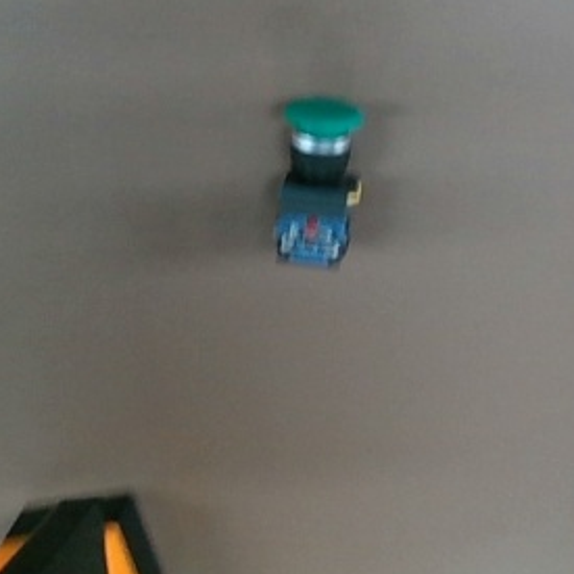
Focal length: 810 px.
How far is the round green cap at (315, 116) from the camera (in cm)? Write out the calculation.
Physical size ≈ 3.6 cm
Opposite edges: (287, 116), (364, 116)
Apparent size = 364 - 287 = 77 px
Depth = focal length · physical size / apparent size = 810 · 3.6 / 77 = 37.9 cm
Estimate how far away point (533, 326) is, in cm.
44.4
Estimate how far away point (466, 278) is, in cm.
43.4
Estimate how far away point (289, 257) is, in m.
0.402
